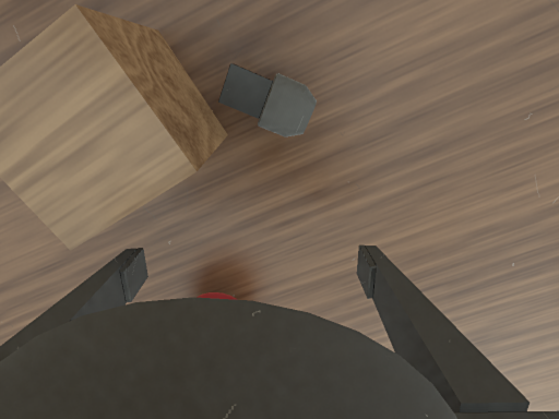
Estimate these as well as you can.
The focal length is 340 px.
Work out how far the gripper fingertips are from the plug. Give it in cm. Tell me briefly.
Around 6.0 centimetres to the plug.
How far do the fingertips need to slide left or right to match up with the block? Give it in cm. Tell me briefly.
Looks like 3.7 centimetres to the left.
How far do I shift left or right to line up with the spot at (408, 35)? Give it in cm. Tell me briefly.
Looks like 6.1 centimetres to the right.
Work out how far the block is from the camera's viewpoint. Give it in cm. Answer in a sentence.
I'd estimate 8.9 centimetres.
